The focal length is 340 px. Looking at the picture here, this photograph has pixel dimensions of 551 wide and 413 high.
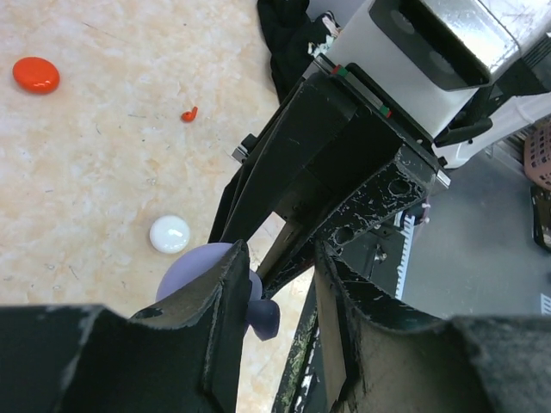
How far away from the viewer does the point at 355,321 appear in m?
0.070

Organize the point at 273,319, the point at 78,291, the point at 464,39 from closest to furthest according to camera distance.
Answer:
the point at 464,39 → the point at 273,319 → the point at 78,291

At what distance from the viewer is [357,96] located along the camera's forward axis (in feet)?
0.419

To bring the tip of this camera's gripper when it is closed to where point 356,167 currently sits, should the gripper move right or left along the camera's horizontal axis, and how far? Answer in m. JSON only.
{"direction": "right", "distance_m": 0.033}

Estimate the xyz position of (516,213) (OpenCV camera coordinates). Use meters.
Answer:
(0.535, 0.015, 0.750)

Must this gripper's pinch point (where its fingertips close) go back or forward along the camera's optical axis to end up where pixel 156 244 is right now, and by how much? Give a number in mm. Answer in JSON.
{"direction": "forward", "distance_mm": 266}

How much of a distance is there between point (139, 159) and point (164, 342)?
17.97 inches

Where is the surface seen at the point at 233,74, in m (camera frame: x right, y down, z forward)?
(-0.078, -0.225, 0.569)

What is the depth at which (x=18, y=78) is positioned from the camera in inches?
16.24

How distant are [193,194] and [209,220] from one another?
0.044 m

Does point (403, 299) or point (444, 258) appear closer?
point (403, 299)

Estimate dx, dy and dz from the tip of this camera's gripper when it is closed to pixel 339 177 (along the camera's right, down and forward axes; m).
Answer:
(0.027, -0.033, 0.009)

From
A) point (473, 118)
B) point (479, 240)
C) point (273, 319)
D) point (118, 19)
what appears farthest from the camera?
point (479, 240)

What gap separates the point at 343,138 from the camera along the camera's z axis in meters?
0.143

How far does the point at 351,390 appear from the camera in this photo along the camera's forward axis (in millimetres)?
72

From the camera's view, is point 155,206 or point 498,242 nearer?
point 155,206

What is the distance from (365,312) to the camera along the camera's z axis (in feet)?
0.246

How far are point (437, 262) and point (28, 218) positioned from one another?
623 mm

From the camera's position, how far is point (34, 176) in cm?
39.9

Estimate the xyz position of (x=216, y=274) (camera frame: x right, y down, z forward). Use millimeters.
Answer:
(-20, 21, 104)

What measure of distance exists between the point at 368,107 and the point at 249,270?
82mm

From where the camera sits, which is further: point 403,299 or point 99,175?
point 403,299

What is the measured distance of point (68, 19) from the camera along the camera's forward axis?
1.582ft

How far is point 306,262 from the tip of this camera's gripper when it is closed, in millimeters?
15

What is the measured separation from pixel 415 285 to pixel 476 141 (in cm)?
25.8

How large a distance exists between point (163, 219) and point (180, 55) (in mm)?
285

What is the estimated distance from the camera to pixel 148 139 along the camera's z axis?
1.545 feet
